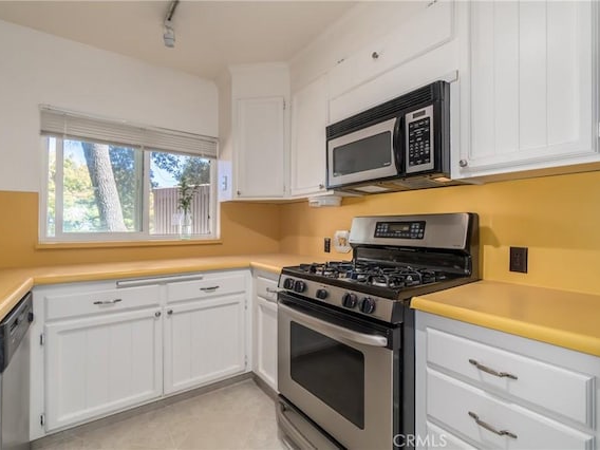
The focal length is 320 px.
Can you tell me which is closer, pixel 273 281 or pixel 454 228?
pixel 454 228

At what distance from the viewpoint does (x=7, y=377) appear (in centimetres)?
127

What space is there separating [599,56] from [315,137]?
152 cm

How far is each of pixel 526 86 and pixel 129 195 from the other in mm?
2640

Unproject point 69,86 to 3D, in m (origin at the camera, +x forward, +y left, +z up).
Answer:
(2.30, 1.63, 0.98)

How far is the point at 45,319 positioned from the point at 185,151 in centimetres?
161

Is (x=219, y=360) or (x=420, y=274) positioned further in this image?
(x=219, y=360)

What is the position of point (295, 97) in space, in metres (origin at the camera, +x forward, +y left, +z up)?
(2.46, 0.03, 0.98)

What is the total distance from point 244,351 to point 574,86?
2.34 meters

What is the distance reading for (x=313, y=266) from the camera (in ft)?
5.98

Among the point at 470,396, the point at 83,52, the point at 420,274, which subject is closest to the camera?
the point at 470,396

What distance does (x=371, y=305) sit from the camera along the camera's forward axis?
126 cm

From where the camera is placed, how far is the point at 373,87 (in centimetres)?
176

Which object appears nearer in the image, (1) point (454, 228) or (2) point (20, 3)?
(1) point (454, 228)

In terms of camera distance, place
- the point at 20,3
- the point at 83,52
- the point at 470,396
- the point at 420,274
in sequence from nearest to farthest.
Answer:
the point at 470,396 < the point at 420,274 < the point at 20,3 < the point at 83,52

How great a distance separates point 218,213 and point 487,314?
93.3 inches

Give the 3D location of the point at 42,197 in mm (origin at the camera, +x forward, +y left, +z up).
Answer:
(2227, 1759, 191)

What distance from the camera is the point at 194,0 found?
184 cm

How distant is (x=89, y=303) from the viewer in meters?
1.83

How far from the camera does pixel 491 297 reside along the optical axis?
1196 mm

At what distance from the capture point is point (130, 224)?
258cm

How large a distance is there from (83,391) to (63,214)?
1220 millimetres

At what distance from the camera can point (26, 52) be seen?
217 centimetres
